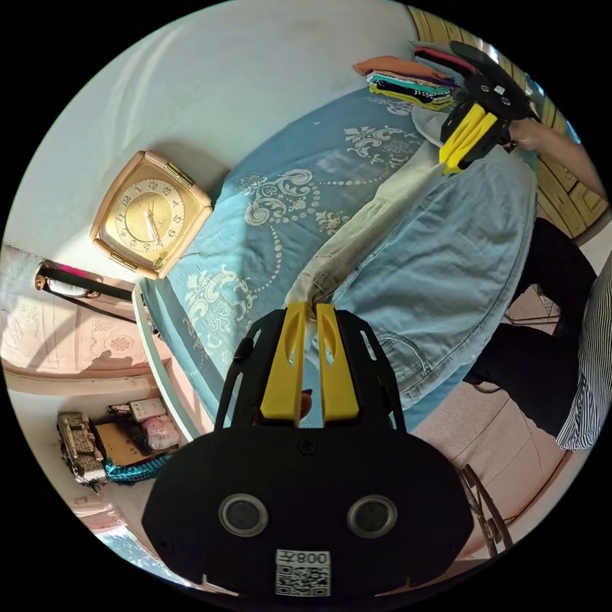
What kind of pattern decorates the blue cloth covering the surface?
The blue cloth is decorated with pale floral and scrolling motifs, along with lines of dots.
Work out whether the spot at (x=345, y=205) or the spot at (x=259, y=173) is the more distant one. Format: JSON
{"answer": "spot at (x=259, y=173)"}
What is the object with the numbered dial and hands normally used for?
It is a clock, which is normally used for telling the time.
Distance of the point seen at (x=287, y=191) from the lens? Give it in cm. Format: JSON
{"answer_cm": 52.0}
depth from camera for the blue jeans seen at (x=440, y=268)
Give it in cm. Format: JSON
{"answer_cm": 35.2}
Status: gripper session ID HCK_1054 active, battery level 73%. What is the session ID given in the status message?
HCK_1054
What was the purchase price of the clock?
The photo does not show the price of the clock, so I cannot tell.
